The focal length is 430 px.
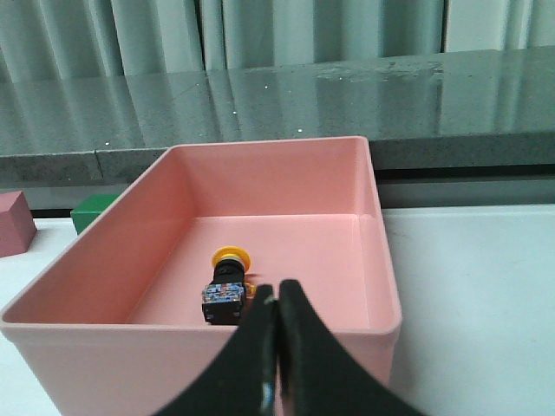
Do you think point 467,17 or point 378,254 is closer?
point 378,254

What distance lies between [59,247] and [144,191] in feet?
0.556

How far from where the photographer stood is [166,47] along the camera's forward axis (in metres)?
1.124

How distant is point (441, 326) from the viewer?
14.07 inches

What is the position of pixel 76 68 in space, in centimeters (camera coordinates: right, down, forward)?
(-54.9, -36.1, 119.5)

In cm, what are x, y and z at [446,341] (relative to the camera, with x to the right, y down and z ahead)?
(13.6, 11.4, 34.2)

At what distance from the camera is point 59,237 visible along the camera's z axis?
551mm

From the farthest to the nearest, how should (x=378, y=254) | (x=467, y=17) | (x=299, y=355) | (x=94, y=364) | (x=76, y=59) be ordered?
(x=76, y=59) → (x=467, y=17) → (x=378, y=254) → (x=94, y=364) → (x=299, y=355)

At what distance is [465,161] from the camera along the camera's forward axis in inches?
19.91

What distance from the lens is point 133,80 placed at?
104.8 centimetres

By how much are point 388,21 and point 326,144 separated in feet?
2.280

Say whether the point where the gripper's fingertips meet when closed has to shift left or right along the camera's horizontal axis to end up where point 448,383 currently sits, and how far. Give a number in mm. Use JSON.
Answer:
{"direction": "right", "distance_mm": 121}

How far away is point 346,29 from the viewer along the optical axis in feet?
3.626

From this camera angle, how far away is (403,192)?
21.31 inches

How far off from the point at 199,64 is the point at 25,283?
0.804 m

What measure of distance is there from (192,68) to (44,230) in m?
0.681

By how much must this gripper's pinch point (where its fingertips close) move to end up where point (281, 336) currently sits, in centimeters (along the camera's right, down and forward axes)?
(-0.2, -0.3, -2.7)

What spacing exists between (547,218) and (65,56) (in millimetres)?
1185

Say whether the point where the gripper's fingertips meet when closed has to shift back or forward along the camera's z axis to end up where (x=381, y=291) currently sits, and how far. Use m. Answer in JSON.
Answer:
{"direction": "forward", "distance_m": 0.169}

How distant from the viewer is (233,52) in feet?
3.619

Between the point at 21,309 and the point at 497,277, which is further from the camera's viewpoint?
the point at 497,277

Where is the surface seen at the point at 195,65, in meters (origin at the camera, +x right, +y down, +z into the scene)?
(-0.208, -0.348, 1.125)

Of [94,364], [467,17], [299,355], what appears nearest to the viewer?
[299,355]

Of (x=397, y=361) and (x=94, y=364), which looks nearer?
(x=94, y=364)

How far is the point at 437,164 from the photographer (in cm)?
51.1

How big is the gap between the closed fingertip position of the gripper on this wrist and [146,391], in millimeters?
192

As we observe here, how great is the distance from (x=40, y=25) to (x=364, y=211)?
1.127 meters
